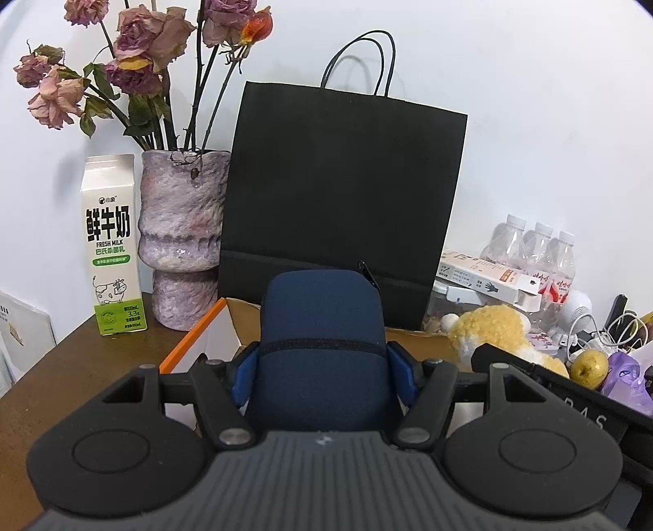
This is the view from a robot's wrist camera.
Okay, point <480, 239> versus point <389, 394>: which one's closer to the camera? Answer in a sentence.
Point <389, 394> is the nearer one.
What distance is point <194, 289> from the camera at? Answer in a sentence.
It's roughly 14.9 in from the lens.
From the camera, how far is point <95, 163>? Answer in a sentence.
Point <95, 163> sits about 11.2 in away.
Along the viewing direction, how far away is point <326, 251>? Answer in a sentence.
It's about 13.6 in away.
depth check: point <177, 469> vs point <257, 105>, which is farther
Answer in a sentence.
Point <257, 105> is more distant.
